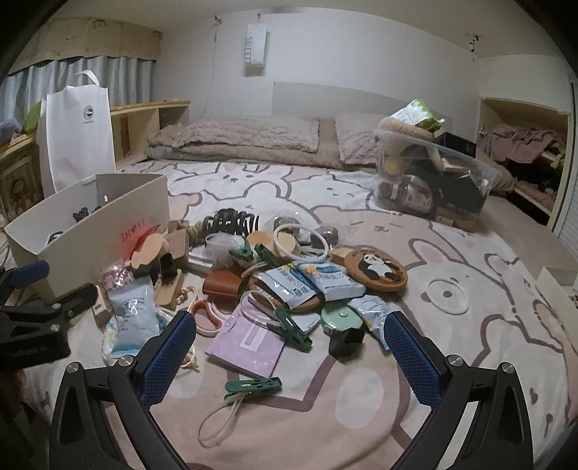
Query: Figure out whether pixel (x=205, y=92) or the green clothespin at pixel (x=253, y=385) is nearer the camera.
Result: Should be the green clothespin at pixel (x=253, y=385).
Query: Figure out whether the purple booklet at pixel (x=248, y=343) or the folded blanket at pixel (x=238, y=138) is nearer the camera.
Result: Should be the purple booklet.
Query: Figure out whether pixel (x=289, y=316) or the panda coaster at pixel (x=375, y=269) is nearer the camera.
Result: Should be pixel (x=289, y=316).
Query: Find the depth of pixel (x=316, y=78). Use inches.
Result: Estimated at 39.6 in.
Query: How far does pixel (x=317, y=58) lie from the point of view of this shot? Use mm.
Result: Close to 928 mm.
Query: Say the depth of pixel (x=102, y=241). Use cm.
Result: About 23.3 cm.
